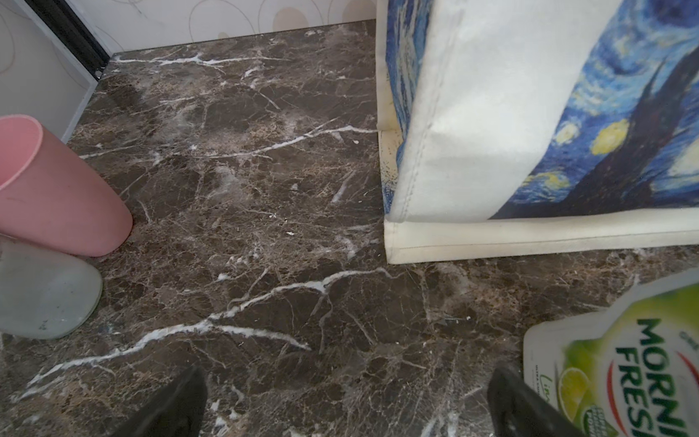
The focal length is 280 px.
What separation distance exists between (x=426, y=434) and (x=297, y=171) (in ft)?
0.781

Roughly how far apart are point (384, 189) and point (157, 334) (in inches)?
9.06

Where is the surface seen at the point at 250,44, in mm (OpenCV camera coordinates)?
(-145, -237, 415)

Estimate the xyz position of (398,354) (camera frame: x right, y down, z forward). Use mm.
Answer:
(37, 96, 211)

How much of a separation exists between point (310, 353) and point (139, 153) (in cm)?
29.7

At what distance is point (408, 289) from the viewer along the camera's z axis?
0.765 ft

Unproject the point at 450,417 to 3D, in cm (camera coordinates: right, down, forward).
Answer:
(6.8, 12.7, 19.1)

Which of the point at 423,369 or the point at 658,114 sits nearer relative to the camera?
the point at 658,114

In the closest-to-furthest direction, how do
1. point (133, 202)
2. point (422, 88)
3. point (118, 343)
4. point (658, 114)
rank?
point (422, 88)
point (658, 114)
point (118, 343)
point (133, 202)

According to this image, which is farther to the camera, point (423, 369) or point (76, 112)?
point (76, 112)

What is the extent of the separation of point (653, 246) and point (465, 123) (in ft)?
0.793

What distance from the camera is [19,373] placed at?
0.225 metres

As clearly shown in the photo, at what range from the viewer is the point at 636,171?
5.49 inches

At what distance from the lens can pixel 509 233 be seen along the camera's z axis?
22.8cm

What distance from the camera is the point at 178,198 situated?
0.968 ft

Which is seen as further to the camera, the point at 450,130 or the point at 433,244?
the point at 433,244

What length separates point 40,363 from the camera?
227mm

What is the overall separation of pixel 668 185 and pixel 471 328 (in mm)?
137

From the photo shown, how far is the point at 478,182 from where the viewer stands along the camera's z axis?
148 mm

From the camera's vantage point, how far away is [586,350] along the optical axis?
145 millimetres

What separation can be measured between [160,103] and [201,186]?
157 millimetres

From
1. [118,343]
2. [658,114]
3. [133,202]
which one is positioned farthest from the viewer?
[133,202]

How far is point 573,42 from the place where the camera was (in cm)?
9.5
